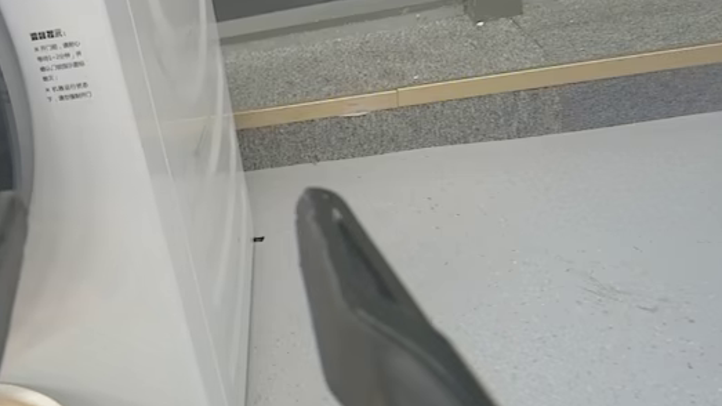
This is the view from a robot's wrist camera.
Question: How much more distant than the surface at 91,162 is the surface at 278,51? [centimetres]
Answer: 99.8 centimetres

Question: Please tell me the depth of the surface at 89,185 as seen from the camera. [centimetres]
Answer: 45.8 centimetres

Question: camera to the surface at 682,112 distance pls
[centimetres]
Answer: 130.7 centimetres

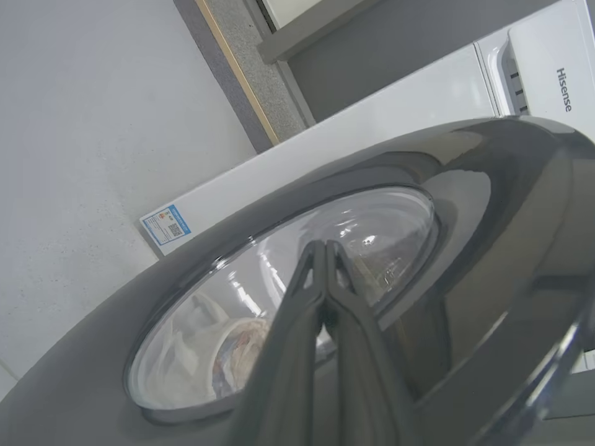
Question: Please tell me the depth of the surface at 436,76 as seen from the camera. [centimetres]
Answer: 41.2 centimetres

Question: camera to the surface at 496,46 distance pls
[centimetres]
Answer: 38.2 centimetres

